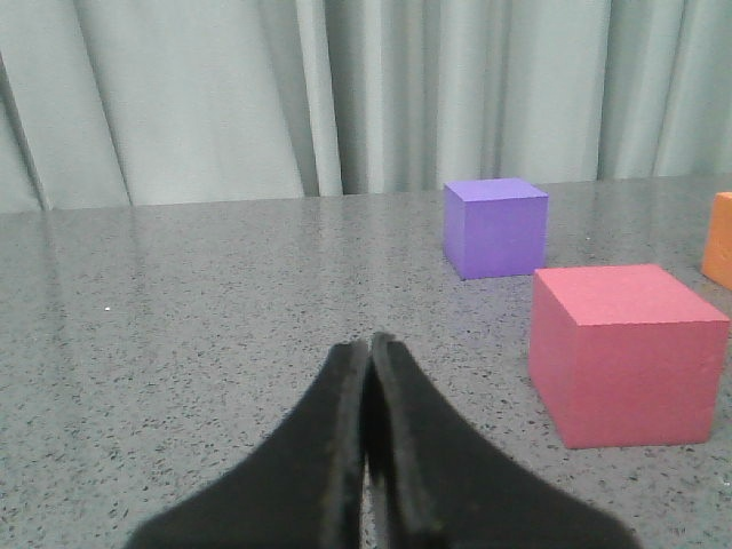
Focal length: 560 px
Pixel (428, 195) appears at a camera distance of 643mm.
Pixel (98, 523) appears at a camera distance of 212mm.
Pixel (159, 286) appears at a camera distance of 424mm.
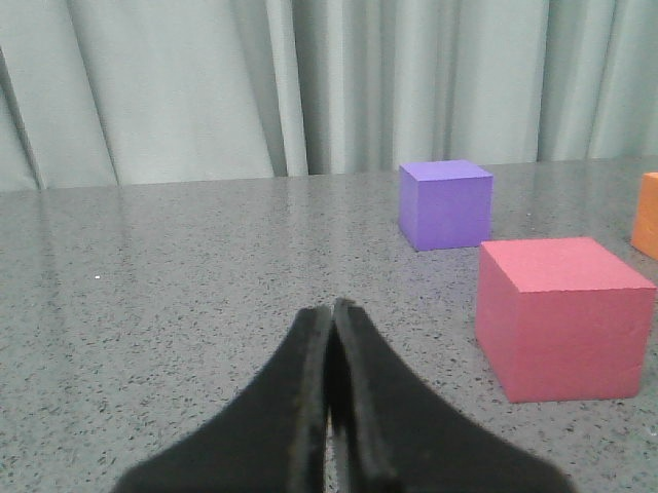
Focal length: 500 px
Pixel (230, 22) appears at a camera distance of 593mm.
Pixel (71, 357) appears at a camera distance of 289mm.
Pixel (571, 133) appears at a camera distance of 671mm.
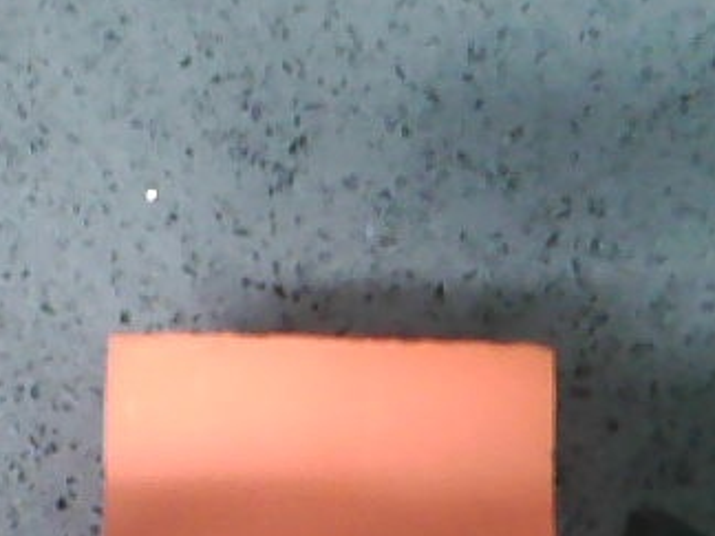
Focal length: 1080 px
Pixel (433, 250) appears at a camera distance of 216mm.
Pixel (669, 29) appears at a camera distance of 232mm.
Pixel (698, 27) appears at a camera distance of 232mm.
